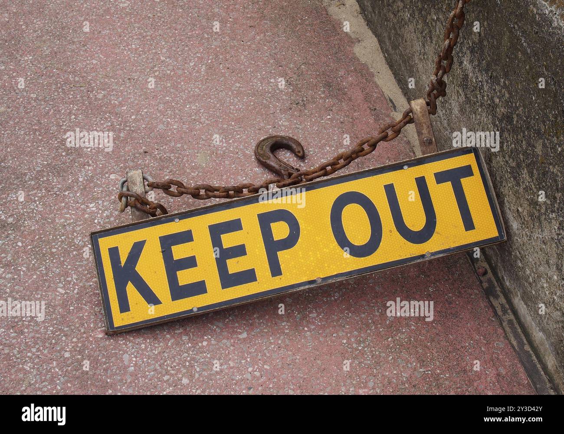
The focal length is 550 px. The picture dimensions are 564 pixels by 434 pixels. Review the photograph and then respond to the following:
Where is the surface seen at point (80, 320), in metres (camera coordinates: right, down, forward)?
(-0.94, 0.49, 2.55)

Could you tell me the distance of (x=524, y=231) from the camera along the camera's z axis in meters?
2.34

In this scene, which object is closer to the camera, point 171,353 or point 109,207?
point 171,353

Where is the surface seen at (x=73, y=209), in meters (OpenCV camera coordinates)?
(-1.11, -0.04, 2.91)

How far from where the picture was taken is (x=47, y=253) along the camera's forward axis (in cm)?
276

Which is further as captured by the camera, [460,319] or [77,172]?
[77,172]

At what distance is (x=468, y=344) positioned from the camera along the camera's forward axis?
2.46 metres

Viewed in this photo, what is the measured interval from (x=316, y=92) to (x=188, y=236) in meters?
1.43

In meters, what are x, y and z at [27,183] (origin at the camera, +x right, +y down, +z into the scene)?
(-1.40, -0.18, 3.01)

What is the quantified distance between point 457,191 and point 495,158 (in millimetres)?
239

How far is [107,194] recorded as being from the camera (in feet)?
9.74

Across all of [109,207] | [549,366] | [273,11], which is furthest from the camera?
[273,11]

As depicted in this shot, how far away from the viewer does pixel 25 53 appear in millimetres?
3617

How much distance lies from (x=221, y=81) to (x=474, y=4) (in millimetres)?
1632

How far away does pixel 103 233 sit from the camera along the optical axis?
98.5 inches

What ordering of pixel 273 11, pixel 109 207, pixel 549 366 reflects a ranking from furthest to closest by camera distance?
pixel 273 11
pixel 109 207
pixel 549 366

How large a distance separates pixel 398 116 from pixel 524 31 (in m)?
1.20

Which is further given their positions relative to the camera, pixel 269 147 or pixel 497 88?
pixel 269 147

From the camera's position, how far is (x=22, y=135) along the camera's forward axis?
3205mm

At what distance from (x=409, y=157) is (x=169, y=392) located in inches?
71.7

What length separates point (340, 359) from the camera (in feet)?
7.97

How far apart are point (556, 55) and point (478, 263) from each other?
43.3 inches

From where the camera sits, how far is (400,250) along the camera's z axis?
244cm
